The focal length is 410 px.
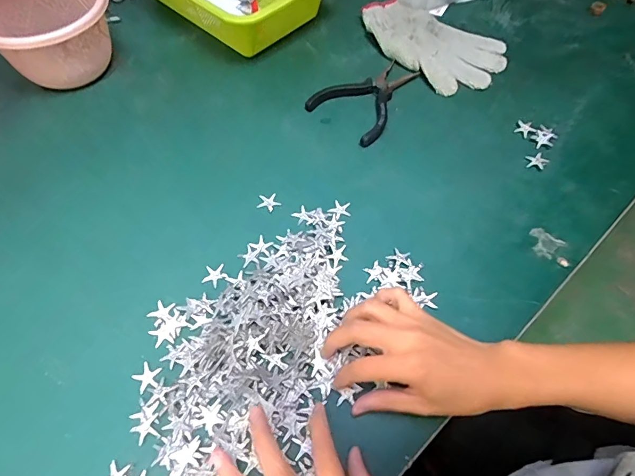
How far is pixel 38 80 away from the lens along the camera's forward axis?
0.488 metres

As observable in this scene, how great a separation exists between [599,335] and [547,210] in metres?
0.930

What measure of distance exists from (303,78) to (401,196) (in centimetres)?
22.0

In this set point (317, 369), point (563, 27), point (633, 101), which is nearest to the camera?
point (317, 369)

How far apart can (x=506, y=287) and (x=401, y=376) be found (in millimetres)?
160

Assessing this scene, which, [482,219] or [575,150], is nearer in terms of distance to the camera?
[482,219]

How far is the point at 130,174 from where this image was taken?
45.3 cm

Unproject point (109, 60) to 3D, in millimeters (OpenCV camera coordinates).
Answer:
(-271, -230, 529)

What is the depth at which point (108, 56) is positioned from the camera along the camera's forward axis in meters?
0.516

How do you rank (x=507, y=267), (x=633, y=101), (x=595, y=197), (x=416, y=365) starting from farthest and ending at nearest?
(x=633, y=101)
(x=595, y=197)
(x=507, y=267)
(x=416, y=365)

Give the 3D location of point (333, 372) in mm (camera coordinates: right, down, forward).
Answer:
(13, 110, 333)

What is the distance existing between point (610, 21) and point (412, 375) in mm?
628

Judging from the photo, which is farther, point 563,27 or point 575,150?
point 563,27

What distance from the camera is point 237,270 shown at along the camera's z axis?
388 millimetres

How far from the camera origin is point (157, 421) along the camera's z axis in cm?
31.7

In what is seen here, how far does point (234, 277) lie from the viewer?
15.11 inches

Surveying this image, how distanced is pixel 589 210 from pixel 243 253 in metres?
0.364

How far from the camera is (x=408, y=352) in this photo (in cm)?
29.4

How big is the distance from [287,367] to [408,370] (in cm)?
10.2

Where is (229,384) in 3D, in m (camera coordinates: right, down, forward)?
(-0.071, 0.118, 0.327)

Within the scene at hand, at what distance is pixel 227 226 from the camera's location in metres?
0.417

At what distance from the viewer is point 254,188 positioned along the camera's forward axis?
0.442 meters

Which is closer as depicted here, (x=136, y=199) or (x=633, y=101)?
(x=136, y=199)
